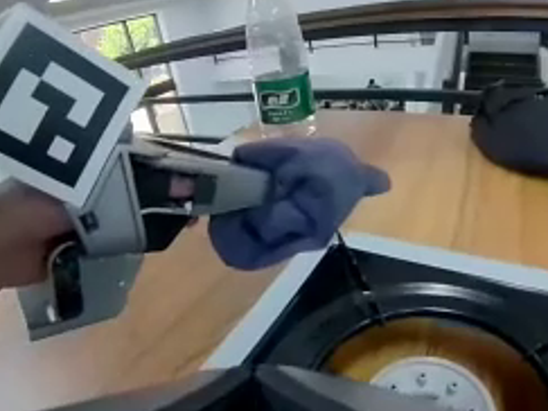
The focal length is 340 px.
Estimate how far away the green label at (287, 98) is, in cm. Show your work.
Actual size: about 8.6 cm
Endpoints: (257, 105), (312, 94)
Apparent size = sqrt((312 - 257)^2 + (105 - 94)^2) = 56 px
Depth = focal length * actual size / apparent size = 340 * 8.6 / 56 = 52.2 cm
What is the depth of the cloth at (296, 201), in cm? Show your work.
Actual size: about 8.8 cm
Endpoints: (276, 138), (312, 247)
Apparent size = sqrt((312 - 276)^2 + (247 - 138)^2) = 115 px
Depth = focal length * actual size / apparent size = 340 * 8.8 / 115 = 26.0 cm
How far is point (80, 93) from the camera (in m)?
0.13
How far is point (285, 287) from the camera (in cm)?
23.9
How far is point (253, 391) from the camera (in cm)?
9.7
